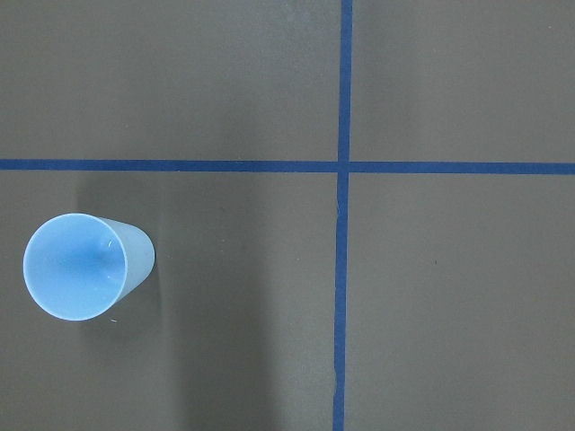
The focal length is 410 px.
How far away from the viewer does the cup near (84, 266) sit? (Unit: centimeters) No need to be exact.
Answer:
36 cm
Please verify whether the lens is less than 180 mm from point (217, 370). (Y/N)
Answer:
N
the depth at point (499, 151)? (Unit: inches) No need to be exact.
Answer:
14 in
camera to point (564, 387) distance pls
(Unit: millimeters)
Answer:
365 mm
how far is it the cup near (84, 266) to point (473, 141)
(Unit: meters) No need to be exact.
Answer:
0.36 m
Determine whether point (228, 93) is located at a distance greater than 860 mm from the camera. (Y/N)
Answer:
N
